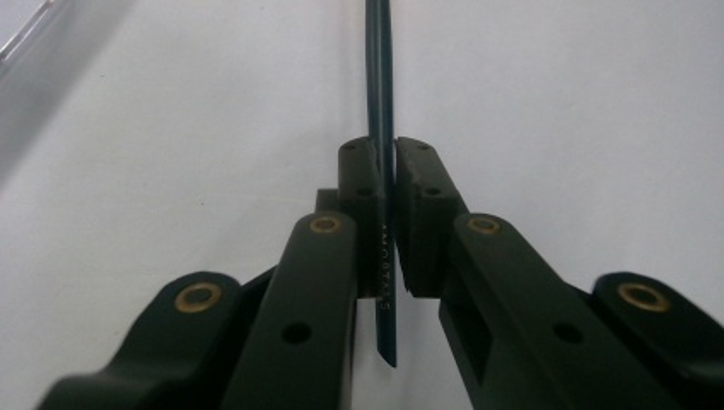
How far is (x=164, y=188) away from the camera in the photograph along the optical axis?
0.377 ft

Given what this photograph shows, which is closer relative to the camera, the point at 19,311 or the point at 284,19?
the point at 19,311

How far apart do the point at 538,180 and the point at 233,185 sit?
103mm

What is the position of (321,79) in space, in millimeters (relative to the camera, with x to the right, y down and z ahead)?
(-14, -43, 128)

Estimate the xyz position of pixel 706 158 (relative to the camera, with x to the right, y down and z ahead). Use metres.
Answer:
(0.129, -0.018, 0.138)

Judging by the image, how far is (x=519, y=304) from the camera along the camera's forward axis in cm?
5.9

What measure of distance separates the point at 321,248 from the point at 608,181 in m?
0.114

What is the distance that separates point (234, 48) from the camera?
0.127 meters

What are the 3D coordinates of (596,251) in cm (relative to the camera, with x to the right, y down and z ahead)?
(8.0, 1.6, 12.6)

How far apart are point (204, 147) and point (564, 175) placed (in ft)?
0.403

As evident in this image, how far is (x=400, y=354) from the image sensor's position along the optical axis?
0.113 metres

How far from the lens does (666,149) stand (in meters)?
0.137

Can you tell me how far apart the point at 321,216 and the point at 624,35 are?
0.145 meters

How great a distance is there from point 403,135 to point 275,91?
0.150ft

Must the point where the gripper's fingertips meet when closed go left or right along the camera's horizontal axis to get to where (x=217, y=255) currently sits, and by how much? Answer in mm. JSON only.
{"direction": "left", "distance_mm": 49}

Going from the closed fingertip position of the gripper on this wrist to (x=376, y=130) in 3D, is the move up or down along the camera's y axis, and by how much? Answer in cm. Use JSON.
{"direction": "up", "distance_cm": 1.9}

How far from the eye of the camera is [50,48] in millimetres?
120

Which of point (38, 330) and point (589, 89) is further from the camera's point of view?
point (589, 89)

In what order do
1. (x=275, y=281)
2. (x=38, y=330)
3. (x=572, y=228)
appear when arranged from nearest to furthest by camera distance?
(x=275, y=281)
(x=38, y=330)
(x=572, y=228)

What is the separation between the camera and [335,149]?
0.123 meters

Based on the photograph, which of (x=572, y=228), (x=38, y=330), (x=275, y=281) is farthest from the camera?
(x=572, y=228)

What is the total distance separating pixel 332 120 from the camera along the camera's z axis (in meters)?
0.125

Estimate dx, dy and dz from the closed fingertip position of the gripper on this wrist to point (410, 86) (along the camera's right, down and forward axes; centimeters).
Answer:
(1.2, -3.7, 2.3)

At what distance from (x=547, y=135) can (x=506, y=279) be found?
88 millimetres

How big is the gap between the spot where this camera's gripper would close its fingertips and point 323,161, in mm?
25

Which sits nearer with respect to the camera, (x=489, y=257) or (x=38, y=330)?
(x=489, y=257)

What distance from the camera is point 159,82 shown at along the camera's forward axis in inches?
4.78
